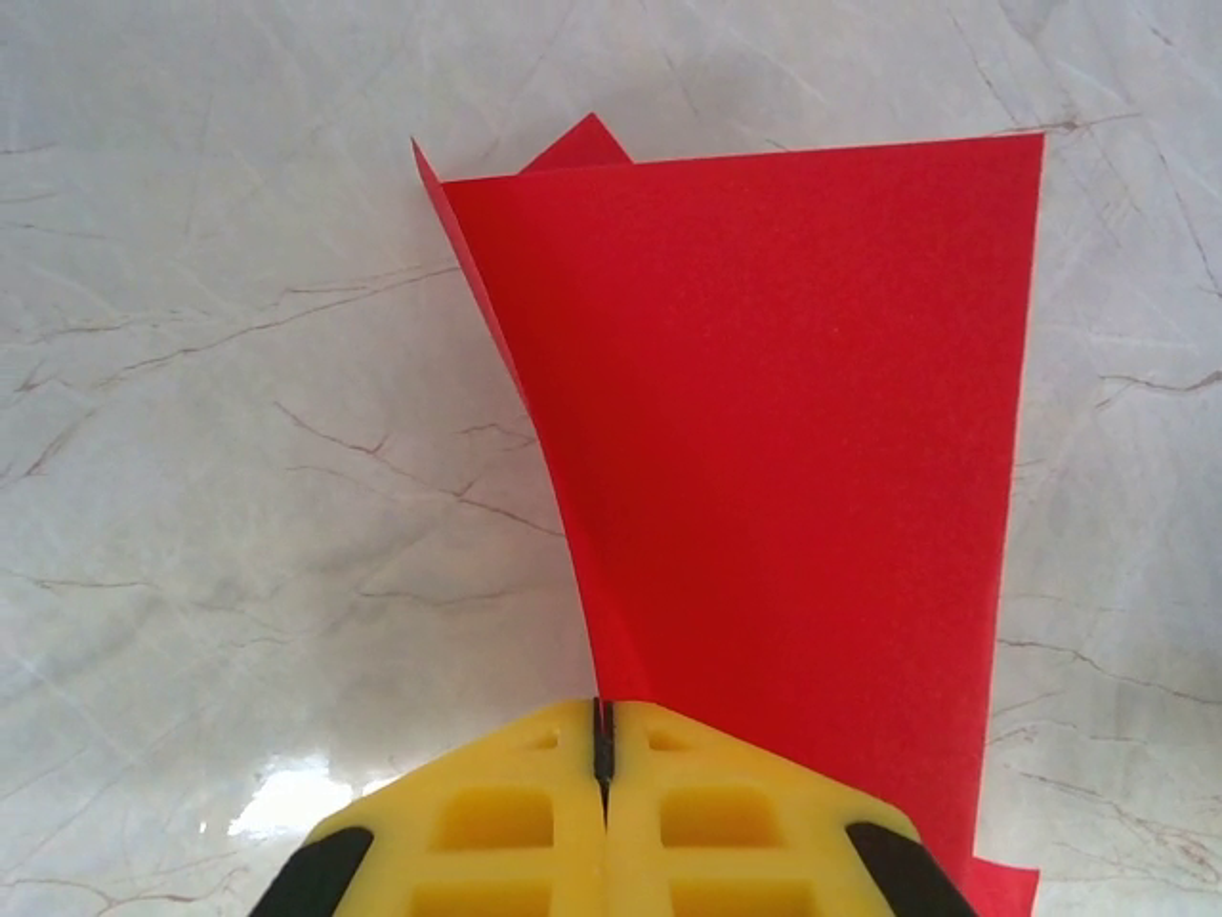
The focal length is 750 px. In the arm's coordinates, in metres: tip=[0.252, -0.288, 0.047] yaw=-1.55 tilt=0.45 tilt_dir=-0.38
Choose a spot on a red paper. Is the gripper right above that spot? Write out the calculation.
Red paper: pixel (760, 352)
Going straight down, the gripper lands at: (569, 668)
Offset right in the image ≈ 0.031 m
Offset up in the image ≈ 0.052 m
Image right, in the arm's axes = (cos(yaw), sin(yaw)) = (cos(-1.55), sin(-1.55)) = (0.021, -1.000)
Image up, in the arm's axes = (-sin(yaw), cos(yaw)) = (1.000, 0.021)
Move = offset right × image right + offset up × image up = 0.031 × (0.021, -1.000) + 0.052 × (1.000, 0.021) = (0.053, -0.030) m
Goal = tip + move = (0.252, -0.288) + (0.053, -0.030) = (0.305, -0.318) m
Distance to move = √(0.053² + (-0.030)²) = 0.061 m
Lined up (within 0.02 m)? 0.061 ≥ 0.02, so no
